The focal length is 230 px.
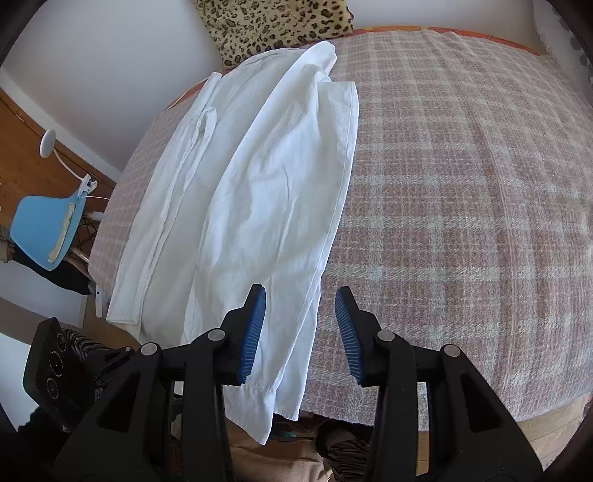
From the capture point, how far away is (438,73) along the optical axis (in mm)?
202

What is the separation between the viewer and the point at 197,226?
24.0cm

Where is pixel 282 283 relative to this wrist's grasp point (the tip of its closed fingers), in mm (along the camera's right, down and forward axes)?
(-12, 2, 45)

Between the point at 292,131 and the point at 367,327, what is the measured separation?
0.20 m

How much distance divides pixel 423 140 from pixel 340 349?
0.19 m

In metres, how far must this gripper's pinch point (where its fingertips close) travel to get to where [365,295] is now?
0.05

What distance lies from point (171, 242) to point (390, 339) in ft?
0.86

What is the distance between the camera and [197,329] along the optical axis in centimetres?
18.9

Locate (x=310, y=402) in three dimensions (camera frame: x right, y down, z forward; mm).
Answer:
(10, 119, 130)

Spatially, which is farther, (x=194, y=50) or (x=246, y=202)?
(x=194, y=50)

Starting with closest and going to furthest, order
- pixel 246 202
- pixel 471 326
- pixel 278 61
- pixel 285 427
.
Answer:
pixel 471 326 < pixel 246 202 < pixel 278 61 < pixel 285 427

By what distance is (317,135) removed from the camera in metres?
0.21

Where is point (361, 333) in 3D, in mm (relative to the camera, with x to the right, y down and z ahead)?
(25, 38, 79)

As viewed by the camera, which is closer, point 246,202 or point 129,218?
point 246,202

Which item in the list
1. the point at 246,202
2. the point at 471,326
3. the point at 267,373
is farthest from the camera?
the point at 246,202

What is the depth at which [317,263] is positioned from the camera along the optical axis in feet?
0.56

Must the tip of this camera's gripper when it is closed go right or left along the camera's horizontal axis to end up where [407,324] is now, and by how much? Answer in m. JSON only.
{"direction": "right", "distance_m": 0.071}

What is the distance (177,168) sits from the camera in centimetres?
30.2

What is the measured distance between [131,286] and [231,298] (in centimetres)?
17.9

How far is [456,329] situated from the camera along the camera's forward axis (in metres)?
0.11

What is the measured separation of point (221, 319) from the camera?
0.596 ft

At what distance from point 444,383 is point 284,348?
0.12 metres

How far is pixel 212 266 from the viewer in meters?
0.21

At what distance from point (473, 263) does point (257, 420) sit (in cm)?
19.8

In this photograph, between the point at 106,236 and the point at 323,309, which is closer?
the point at 323,309

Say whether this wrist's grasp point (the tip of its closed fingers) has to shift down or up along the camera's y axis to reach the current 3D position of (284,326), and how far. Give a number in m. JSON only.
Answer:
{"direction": "down", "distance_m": 0.032}

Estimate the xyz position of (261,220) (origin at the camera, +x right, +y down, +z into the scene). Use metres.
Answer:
(-0.032, -0.012, 0.207)
